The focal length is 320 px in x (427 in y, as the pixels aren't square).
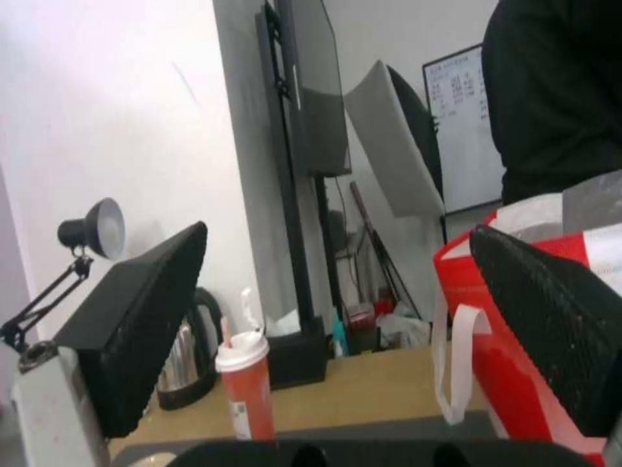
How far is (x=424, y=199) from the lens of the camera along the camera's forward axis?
5.909ft

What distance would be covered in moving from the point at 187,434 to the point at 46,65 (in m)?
0.990

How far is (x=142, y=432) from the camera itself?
76.2 centimetres

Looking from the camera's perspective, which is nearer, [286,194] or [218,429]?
[218,429]

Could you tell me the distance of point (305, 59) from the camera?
0.912 meters

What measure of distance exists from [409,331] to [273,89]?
5.637 feet

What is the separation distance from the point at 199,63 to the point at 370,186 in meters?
2.445

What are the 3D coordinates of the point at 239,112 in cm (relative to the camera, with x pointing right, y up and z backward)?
(-22.0, 27.0, -94.7)

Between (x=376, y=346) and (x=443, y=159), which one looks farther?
(x=443, y=159)

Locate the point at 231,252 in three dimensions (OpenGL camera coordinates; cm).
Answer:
(-23.7, -4.6, -92.3)

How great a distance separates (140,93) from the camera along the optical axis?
3.116 feet

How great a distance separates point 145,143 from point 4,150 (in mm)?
544

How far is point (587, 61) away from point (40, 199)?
162.9 centimetres

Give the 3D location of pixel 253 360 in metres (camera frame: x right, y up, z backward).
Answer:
(-0.093, -0.153, -0.494)

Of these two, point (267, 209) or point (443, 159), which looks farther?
point (443, 159)

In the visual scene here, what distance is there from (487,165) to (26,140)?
2828 millimetres

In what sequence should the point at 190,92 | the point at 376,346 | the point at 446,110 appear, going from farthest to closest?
1. the point at 446,110
2. the point at 376,346
3. the point at 190,92

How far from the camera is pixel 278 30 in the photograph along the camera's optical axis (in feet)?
3.367

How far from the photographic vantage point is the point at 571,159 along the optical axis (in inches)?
31.57

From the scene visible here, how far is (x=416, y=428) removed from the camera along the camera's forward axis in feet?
1.884

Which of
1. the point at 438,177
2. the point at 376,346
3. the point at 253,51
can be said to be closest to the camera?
the point at 253,51

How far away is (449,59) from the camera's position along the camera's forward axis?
2500 millimetres

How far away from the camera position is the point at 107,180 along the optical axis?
3.240 feet
